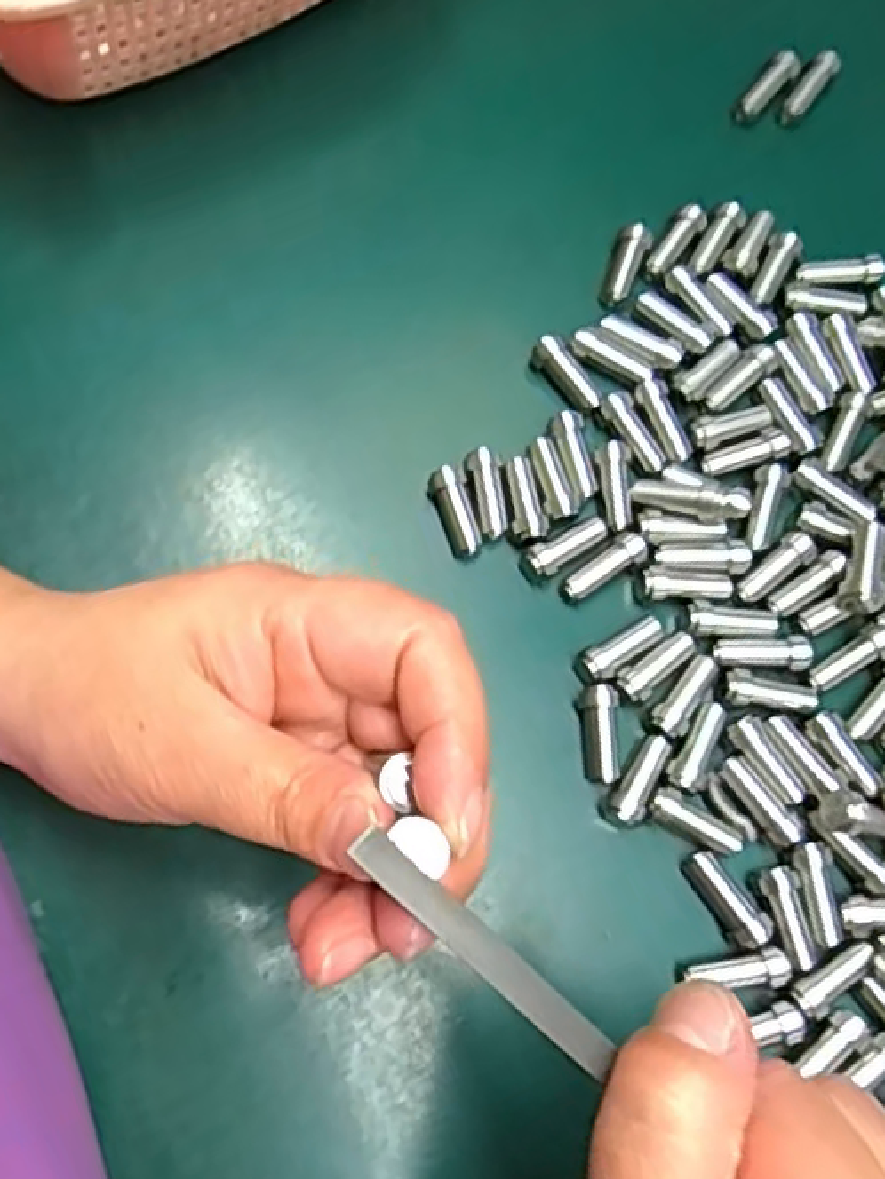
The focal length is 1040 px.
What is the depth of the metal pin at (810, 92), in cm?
35.4
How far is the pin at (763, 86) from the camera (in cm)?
35.3
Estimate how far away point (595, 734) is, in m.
0.289
